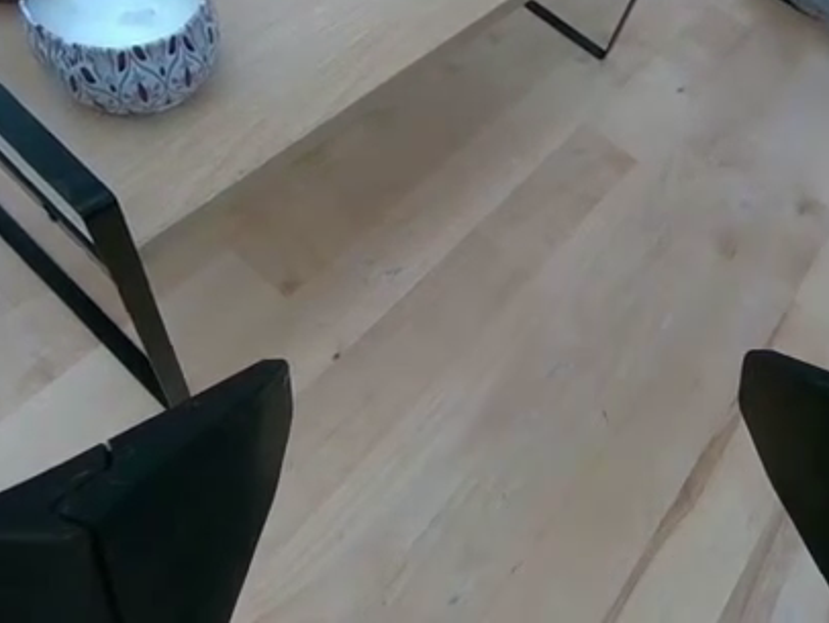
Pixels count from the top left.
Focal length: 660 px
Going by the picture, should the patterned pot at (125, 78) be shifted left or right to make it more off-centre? Left
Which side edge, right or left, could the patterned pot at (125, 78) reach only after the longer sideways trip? Right
